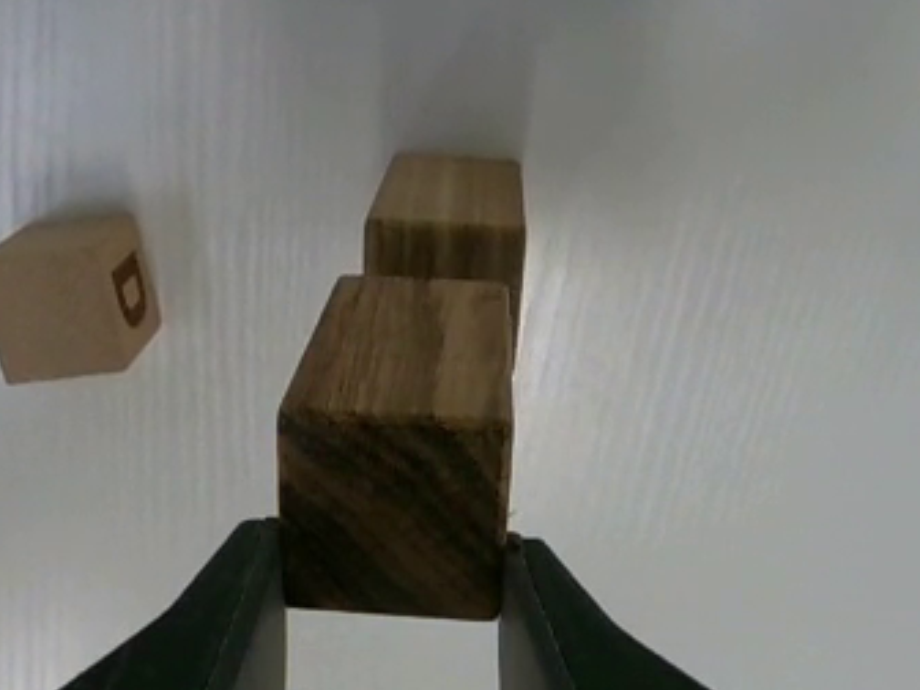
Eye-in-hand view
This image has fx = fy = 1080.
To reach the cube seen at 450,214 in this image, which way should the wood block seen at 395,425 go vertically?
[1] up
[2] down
1
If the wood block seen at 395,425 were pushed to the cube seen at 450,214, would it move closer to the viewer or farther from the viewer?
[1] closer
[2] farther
2
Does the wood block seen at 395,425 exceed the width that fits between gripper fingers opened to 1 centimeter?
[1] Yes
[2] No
1
